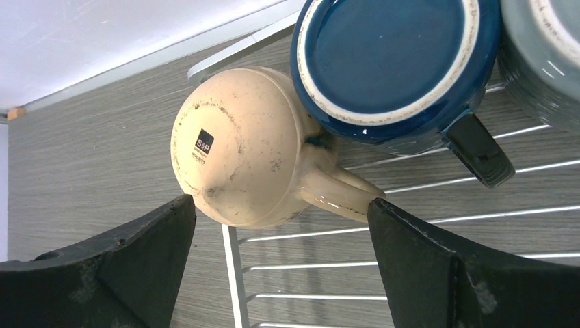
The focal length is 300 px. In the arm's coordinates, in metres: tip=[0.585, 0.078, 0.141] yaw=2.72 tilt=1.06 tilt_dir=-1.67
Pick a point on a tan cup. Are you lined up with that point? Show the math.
Tan cup: pixel (254, 153)
Spot straight below the gripper: (286, 203)
Offset right in the picture ≈ -0.008 m
Offset up in the picture ≈ 0.025 m
Picture right, in the arm's axes = (cos(yaw), sin(yaw)) = (cos(2.72), sin(2.72)) = (-0.912, 0.409)
Picture up, in the arm's axes = (-sin(yaw), cos(yaw)) = (-0.409, -0.912)
Move = offset right * picture right + offset up * picture up = -0.008 * (-0.912, 0.409) + 0.025 * (-0.409, -0.912) = (-0.003, -0.026) m
New position = tip + move = (0.585, 0.078) + (-0.003, -0.026) = (0.582, 0.052) m
Distance to move = sqrt((-0.003)^2 + (-0.026)^2) = 0.026 m
Lined up (within 0.02 m)? 0.026 >= 0.02, so no
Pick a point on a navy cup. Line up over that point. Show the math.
Navy cup: pixel (393, 57)
Spot straight below the gripper: (286, 203)
Offset right in the picture ≈ 0.059 m
Offset up in the picture ≈ 0.057 m
Picture right, in the arm's axes = (cos(yaw), sin(yaw)) = (cos(2.72), sin(2.72)) = (-0.912, 0.409)
Picture up, in the arm's axes = (-sin(yaw), cos(yaw)) = (-0.409, -0.912)
Move = offset right * picture right + offset up * picture up = 0.059 * (-0.912, 0.409) + 0.057 * (-0.409, -0.912) = (-0.077, -0.028) m
New position = tip + move = (0.585, 0.078) + (-0.077, -0.028) = (0.508, 0.050) m
Distance to move = sqrt((-0.077)^2 + (-0.028)^2) = 0.082 m
Lined up already (within 0.02 m)? 0.082 >= 0.02, so no
